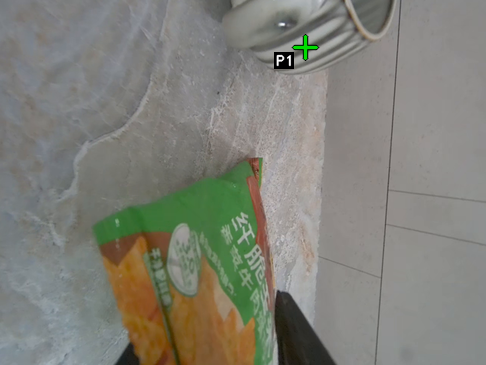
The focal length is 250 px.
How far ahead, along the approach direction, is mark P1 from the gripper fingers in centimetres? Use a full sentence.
Counting only the direction the gripper points, mark P1 is ahead of the jaw tips by 9.4 centimeters.
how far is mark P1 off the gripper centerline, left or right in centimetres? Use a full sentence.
The sideways correction needed to align the end effector with mark P1 is 4.9 centimeters right.
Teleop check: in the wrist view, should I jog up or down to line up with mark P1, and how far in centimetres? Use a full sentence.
In end-effector coordinates, the vertical delta from the gripper's pointing axis to mark P1 is 7.7 centimeters up.
